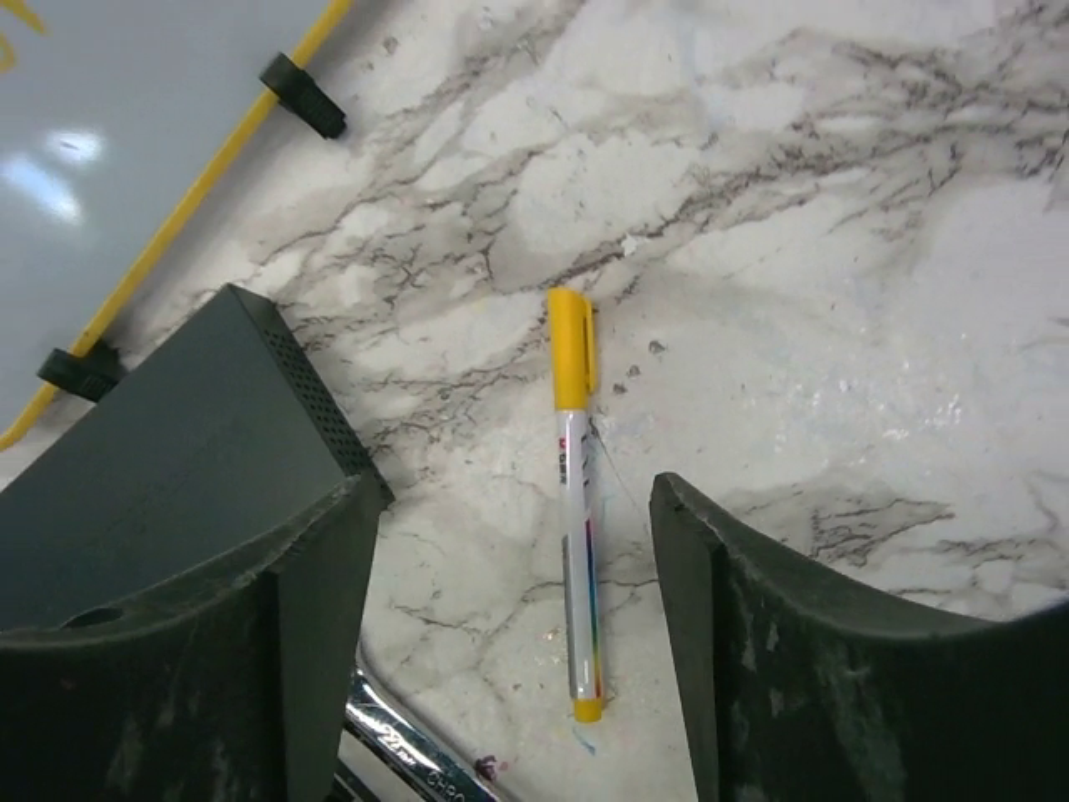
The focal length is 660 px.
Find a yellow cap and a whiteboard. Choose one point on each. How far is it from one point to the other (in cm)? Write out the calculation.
Yellow cap: pixel (570, 309), depth ≈ 22.0 cm
Whiteboard: pixel (124, 92), depth ≈ 22.4 cm
Gap across the image ≈ 17.2 cm
Depth gap = 22.4 - 22.0 = 0.4 cm
Straight-line distance = √(gap across the image² + depth gap²) = √(17.2² + 0.4²) = 17.2 cm
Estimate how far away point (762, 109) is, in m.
0.220
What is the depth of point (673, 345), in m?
0.219
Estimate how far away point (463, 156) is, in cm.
24.9
